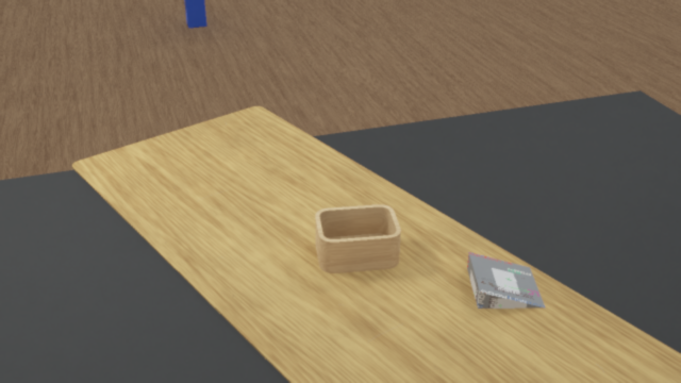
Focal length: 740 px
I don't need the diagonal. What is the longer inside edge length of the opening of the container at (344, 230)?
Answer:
63 millimetres
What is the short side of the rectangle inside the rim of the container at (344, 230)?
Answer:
46 millimetres
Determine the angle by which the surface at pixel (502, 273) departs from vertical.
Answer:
73 degrees
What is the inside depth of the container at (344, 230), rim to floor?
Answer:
29 millimetres
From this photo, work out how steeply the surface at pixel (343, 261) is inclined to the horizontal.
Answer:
90 degrees
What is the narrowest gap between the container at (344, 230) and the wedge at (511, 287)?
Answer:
59 millimetres
